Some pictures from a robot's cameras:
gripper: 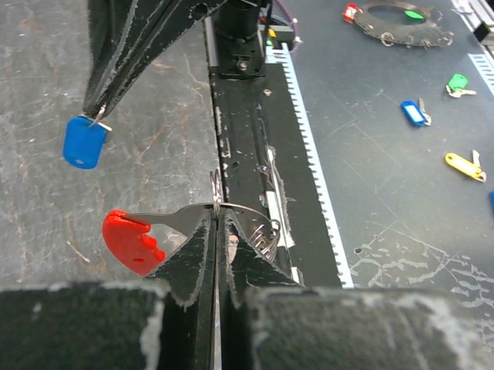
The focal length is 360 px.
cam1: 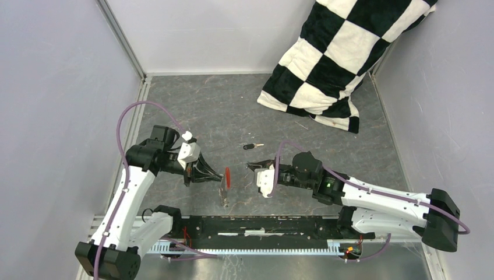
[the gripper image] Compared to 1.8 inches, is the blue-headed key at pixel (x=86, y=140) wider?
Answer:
No
